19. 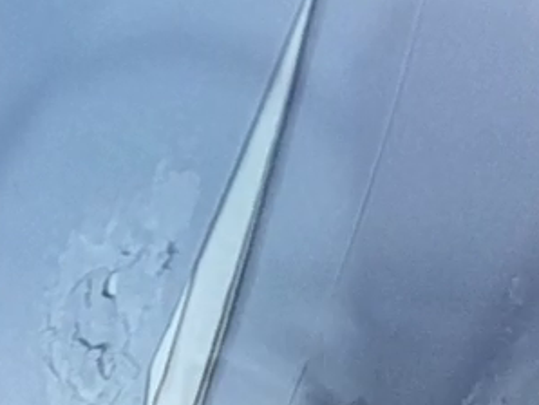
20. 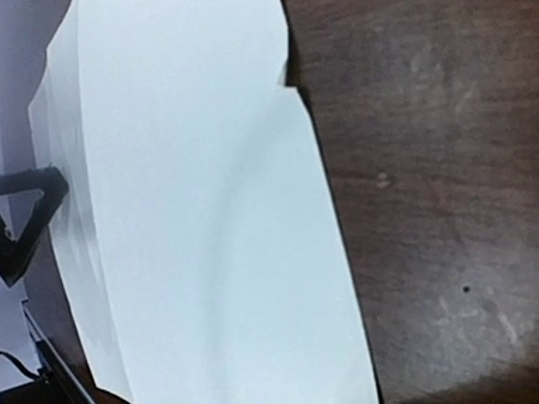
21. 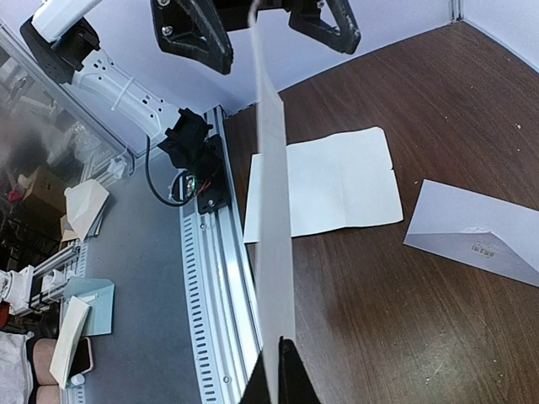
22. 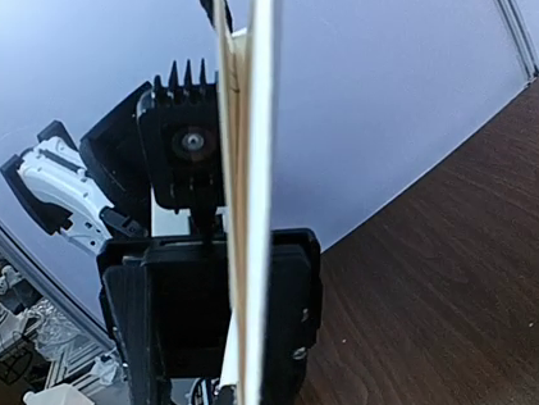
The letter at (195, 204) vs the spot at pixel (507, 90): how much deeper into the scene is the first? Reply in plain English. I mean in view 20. by 69 mm
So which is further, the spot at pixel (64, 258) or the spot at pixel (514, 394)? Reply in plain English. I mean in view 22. I'd go with the spot at pixel (64, 258).
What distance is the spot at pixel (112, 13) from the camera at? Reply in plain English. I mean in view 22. 579 mm from the camera.
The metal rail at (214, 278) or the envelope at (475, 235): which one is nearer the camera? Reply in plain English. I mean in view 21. Looks like the envelope.
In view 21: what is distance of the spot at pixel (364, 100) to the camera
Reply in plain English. Close to 523 mm.
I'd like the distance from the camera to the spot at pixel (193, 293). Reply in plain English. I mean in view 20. Maybe 136 mm.
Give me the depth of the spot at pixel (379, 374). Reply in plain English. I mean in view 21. Estimated at 292 mm.
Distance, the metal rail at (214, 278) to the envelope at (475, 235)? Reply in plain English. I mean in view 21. Just about 392 mm.
